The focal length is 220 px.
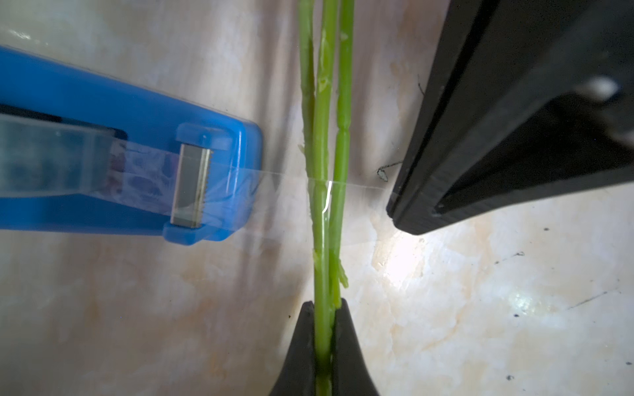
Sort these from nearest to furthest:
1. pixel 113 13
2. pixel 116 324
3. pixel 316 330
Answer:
pixel 316 330, pixel 113 13, pixel 116 324

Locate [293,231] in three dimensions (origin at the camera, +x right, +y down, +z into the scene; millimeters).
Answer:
(-14, 21, 120)

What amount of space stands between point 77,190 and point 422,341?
0.570 feet

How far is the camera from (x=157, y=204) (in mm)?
80

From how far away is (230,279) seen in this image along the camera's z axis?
0.399 feet

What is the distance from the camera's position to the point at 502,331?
0.133 metres

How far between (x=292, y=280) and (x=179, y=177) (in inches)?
3.09

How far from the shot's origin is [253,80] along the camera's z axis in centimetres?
10.8

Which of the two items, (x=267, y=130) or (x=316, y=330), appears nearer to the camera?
(x=316, y=330)

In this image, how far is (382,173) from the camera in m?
0.117

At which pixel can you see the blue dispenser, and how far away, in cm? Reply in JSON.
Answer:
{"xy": [86, 99], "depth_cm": 7.2}

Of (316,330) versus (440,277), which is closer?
(316,330)

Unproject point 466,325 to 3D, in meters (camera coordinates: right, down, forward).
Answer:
(0.087, 0.076, 0.132)

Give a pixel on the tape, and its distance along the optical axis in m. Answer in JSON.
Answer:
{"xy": [285, 205], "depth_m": 0.117}

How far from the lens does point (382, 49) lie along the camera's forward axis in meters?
0.108

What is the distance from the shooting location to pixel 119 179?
3.07 inches

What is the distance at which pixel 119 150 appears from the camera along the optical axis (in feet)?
0.252

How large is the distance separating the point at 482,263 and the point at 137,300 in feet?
0.635

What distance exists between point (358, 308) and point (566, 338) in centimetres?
13.2
